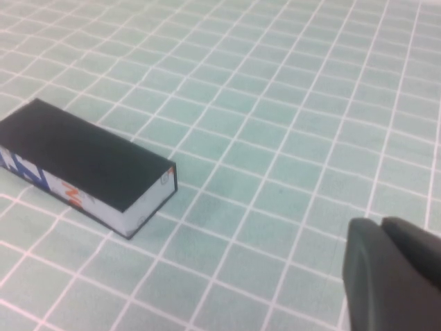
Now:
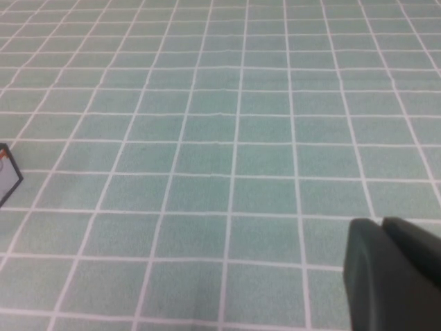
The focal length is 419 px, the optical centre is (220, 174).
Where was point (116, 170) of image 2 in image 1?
[254, 206]
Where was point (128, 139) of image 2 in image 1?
[269, 176]
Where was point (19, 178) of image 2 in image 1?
[175, 189]
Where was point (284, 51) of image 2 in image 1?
[436, 122]
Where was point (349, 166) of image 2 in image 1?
out of view
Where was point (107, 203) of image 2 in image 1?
[243, 236]
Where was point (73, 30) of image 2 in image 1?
[236, 47]
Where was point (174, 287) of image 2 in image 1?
out of view
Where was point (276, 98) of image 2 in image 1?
[416, 173]
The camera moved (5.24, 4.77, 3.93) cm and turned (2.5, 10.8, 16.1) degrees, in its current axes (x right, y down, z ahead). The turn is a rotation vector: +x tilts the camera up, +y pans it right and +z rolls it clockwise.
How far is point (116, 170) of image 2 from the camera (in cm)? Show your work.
Match in image 1: (254, 206)
Lens distortion: small
Corrected for the turn = (254, 206) rotated by (-2.5, -10.8, -16.1) degrees = (186, 225)
Parallax in x = 186 - 116 = 70 px
Pixels from centre = 186 - 220 = -34 px
Depth = (focal length * move right - pixels from centre * move ahead) / parallax = (419 * 5.24 - (-34) * 3.93) / 70 = (2195.56 - (-133.62)) / 70 = 2329.18 / 70 = 33.3 cm
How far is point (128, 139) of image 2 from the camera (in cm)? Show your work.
Match in image 1: (269, 176)
Lens distortion: small
Corrected for the turn = (269, 176) rotated by (-2.5, -10.8, -16.1) degrees = (192, 191)
Parallax in x = 192 - 128 = 64 px
Pixels from centre = 192 - 220 = -28 px
Depth = (focal length * move right - pixels from centre * move ahead) / parallax = (419 * 5.24 - (-28) * 3.93) / 64 = (2195.56 - (-110.04)) / 64 = 2305.6 / 64 = 36.0 cm
